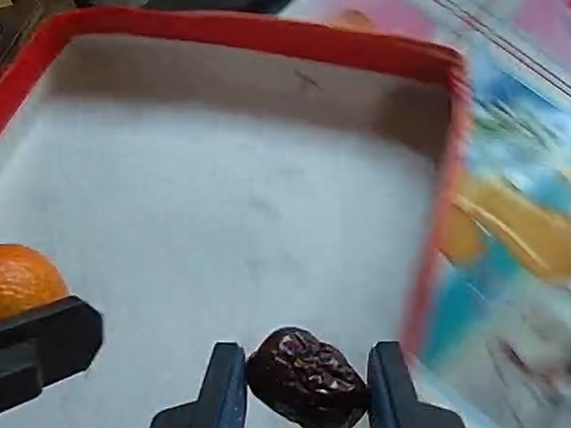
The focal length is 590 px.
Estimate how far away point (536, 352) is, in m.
0.175
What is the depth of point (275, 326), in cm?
18.9
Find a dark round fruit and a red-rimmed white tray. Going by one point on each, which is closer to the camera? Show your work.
Dark round fruit: pixel (296, 371), depth ~ 11.6 cm
Red-rimmed white tray: pixel (211, 175), depth ~ 22.7 cm
Depths: 11.6 < 22.7
Answer: dark round fruit
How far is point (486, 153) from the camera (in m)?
0.221
